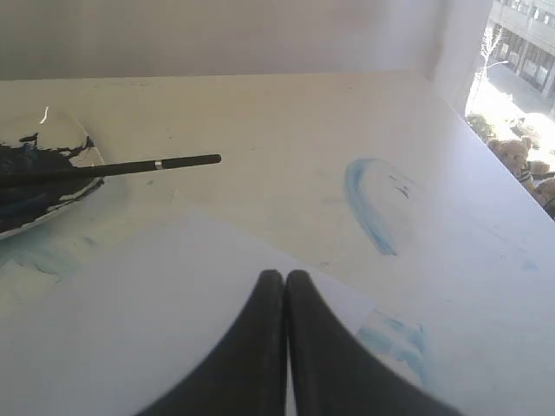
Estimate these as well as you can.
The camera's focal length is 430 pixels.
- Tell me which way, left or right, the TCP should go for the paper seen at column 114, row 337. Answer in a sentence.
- In this image, the paper seen at column 114, row 337 sits on the gripper's left.
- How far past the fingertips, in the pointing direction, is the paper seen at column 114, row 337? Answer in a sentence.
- The approach-axis offset between the TCP and the paper seen at column 114, row 337 is 0.142 m.
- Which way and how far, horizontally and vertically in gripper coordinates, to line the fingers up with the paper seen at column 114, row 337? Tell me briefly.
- Go 0.111 m left and 0.125 m down.
